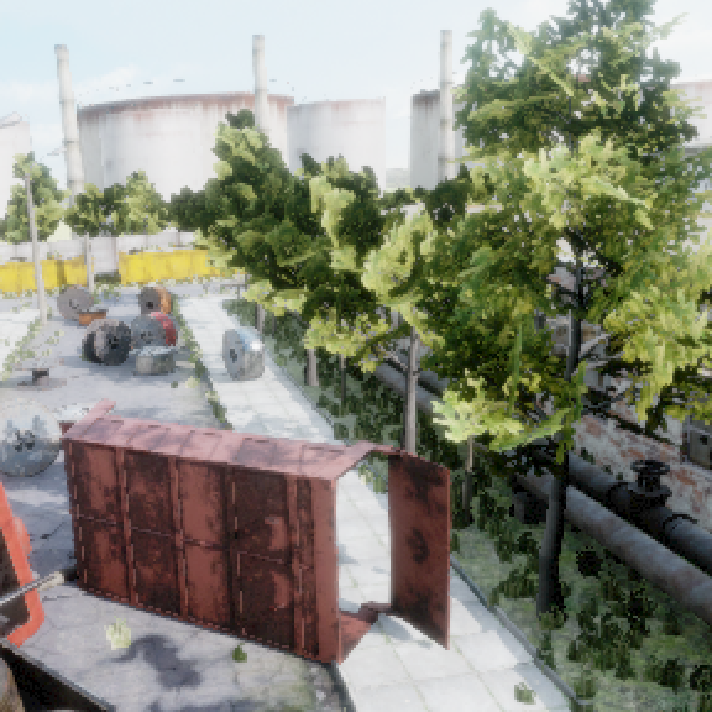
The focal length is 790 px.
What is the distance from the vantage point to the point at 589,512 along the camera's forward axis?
15.2 metres

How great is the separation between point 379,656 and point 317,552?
82.8 inches

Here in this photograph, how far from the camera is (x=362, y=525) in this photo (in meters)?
17.6

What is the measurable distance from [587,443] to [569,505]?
600 centimetres

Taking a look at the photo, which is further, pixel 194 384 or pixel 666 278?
pixel 194 384

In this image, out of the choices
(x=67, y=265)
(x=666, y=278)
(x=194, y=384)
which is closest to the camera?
(x=666, y=278)

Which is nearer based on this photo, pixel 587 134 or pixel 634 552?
pixel 587 134

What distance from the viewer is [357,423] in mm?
23901

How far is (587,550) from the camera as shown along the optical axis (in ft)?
54.1

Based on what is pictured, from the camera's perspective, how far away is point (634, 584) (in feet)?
49.7

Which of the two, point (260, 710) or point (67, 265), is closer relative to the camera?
point (260, 710)

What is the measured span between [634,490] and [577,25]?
8.29 metres

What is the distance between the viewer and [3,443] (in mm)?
20088

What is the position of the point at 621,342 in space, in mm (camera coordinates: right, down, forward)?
(3848, -185, 12634)

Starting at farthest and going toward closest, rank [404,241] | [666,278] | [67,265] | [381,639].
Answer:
[67,265] → [404,241] → [381,639] → [666,278]

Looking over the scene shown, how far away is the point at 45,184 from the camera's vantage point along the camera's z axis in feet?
224

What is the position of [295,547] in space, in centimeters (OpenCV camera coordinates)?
(-101, 298, 1219)

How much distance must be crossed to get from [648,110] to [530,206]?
77.7 inches

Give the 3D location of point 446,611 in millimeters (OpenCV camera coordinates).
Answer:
(1310, 4015, 12658)

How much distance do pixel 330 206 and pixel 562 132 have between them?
13.5m

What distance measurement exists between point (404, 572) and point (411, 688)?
6.49ft

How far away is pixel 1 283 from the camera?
60.1 meters

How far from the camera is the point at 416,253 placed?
58.9 feet
